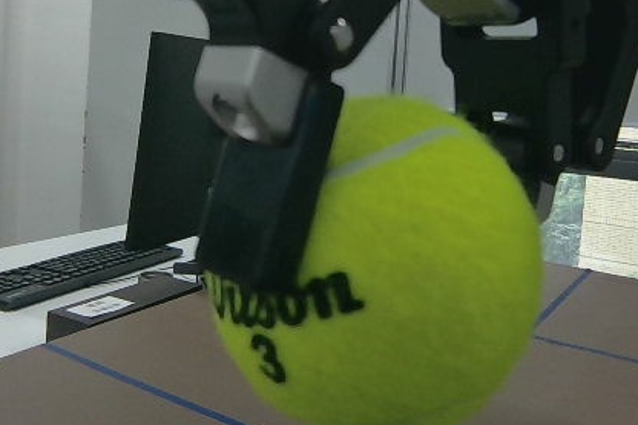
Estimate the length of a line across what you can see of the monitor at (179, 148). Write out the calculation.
True size ≈ 31.6 cm
Opposite edges: (168, 243), (193, 39)
Size in pixels = √((193 - 168)² + (243 - 39)²) = 206 px
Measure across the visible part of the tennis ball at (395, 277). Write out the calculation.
True size ≈ 7.0 cm
Opposite edges: (287, 414), (495, 152)
Size in pixels = √((495 - 287)² + (414 - 152)²) = 335 px
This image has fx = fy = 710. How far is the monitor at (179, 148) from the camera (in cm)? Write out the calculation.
Depth = focal length · true size / size in pixels = 710 · 31.6 / 206 = 108.9 cm
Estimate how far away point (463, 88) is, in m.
0.20
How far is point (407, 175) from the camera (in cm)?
13.5
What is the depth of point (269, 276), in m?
0.13
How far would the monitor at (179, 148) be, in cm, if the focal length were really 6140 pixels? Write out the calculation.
Depth = focal length · true size / size in pixels = 6140 · 31.6 / 206 = 941.9 cm
